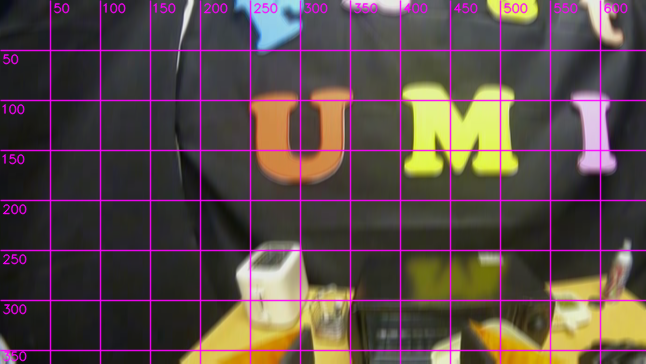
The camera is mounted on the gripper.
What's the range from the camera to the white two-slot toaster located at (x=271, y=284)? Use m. 0.571 meters
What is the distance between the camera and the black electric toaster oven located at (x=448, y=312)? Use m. 0.348 meters
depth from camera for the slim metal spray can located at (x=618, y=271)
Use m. 0.398 meters
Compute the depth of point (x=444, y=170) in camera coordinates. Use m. 0.736 meters
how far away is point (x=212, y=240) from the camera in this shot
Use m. 0.912 meters
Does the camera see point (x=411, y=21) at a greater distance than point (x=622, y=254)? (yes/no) yes
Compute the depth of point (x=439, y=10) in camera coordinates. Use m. 0.698 meters
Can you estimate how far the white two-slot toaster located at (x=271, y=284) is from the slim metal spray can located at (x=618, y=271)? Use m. 0.797 meters
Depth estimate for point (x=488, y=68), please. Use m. 0.689 meters
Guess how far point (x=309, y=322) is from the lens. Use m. 0.604 meters
